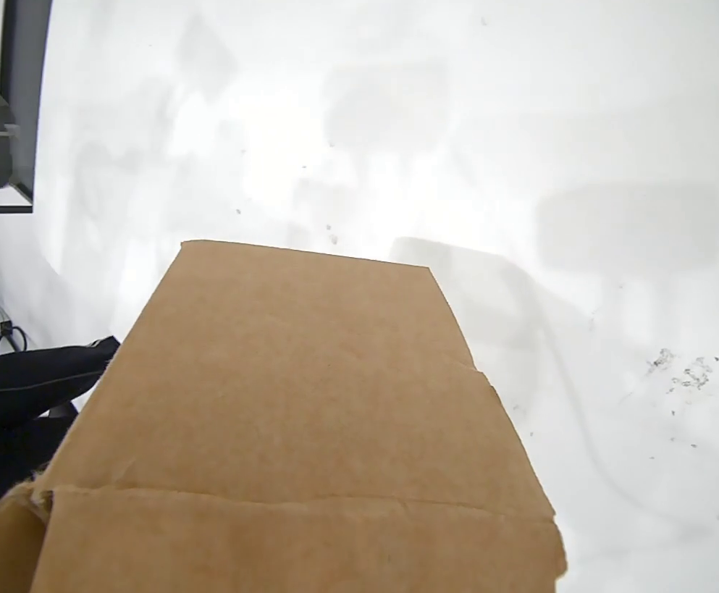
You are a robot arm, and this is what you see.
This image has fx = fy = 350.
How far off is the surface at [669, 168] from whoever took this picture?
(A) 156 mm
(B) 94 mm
(A) 156 mm
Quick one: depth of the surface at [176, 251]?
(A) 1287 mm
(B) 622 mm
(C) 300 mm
(C) 300 mm
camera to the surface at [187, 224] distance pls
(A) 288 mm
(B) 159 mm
(A) 288 mm
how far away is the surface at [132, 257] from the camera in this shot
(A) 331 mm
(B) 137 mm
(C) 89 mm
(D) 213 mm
(A) 331 mm
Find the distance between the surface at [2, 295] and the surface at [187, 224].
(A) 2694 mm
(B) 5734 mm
(A) 2694 mm
